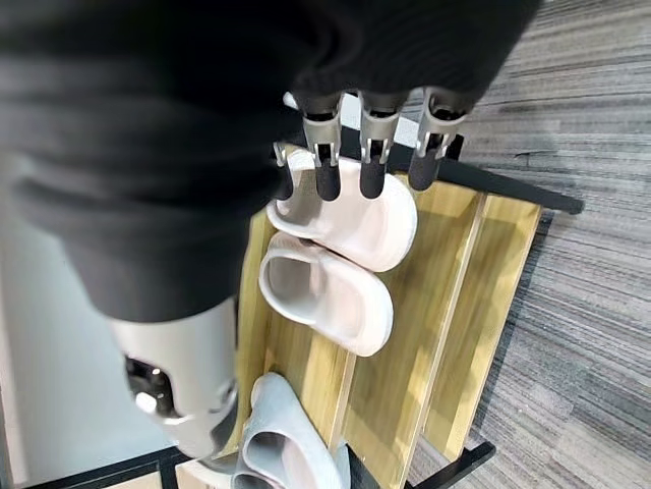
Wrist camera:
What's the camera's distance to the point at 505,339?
654 mm
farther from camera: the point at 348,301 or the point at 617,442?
the point at 617,442
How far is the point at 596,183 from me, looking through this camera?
535 mm
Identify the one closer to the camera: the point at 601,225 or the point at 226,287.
the point at 226,287
